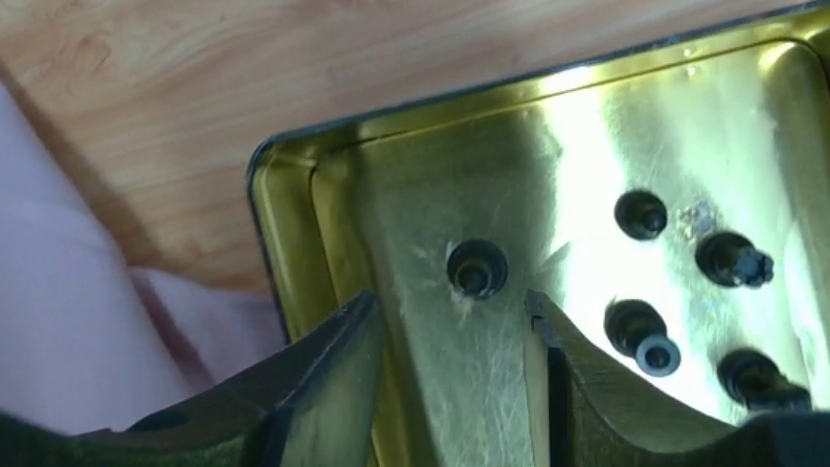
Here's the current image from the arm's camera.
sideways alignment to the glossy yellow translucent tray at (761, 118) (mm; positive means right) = 95
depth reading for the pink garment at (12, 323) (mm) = 183
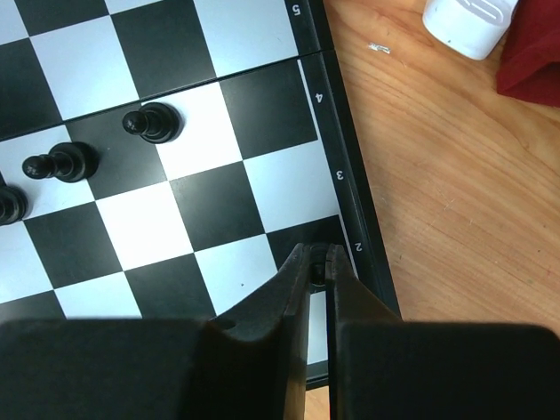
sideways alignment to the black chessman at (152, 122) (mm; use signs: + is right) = -62
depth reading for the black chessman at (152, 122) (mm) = 141
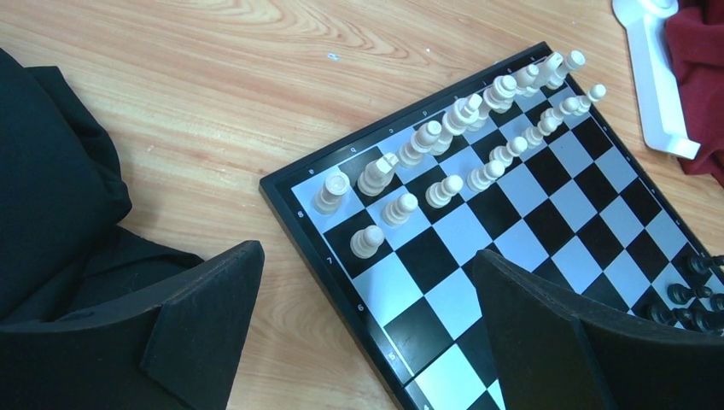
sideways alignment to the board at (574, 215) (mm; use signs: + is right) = 150
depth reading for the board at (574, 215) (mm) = 268
